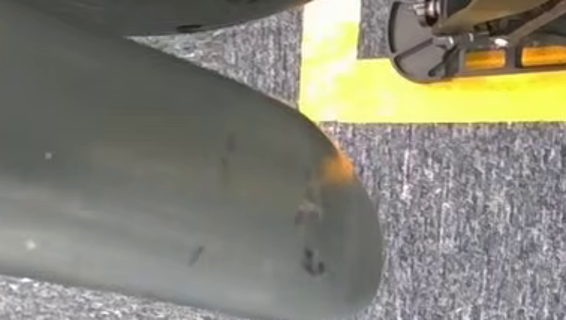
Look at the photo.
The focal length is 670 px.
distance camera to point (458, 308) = 52.4 cm
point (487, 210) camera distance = 51.9 cm
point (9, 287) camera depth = 71.8 cm
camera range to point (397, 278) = 54.6 cm
